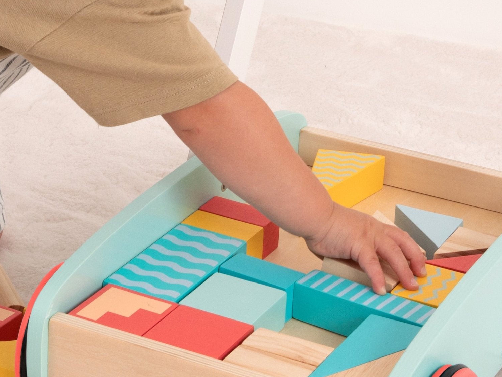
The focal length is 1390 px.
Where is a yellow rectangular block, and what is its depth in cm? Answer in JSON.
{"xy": [230, 229], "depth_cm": 94.6}
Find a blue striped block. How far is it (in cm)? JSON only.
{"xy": [176, 262], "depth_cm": 89.8}
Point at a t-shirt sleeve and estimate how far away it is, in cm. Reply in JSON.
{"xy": [131, 55], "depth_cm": 80.6}
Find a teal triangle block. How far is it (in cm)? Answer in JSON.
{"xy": [367, 346], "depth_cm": 79.9}
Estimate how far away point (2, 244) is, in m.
1.07
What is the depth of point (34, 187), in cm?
116.6
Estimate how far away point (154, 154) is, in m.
1.24
